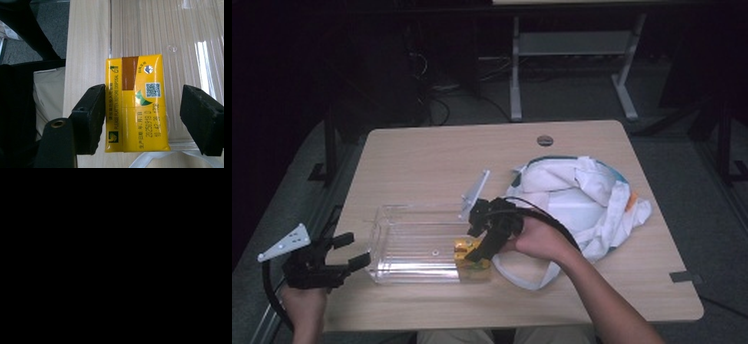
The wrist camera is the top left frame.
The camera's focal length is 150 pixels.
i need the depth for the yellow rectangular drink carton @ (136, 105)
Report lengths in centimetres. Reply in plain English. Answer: Maybe 9.7 cm.
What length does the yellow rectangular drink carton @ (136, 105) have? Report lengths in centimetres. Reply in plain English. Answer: I'd put the yellow rectangular drink carton @ (136, 105) at 6.1 cm.
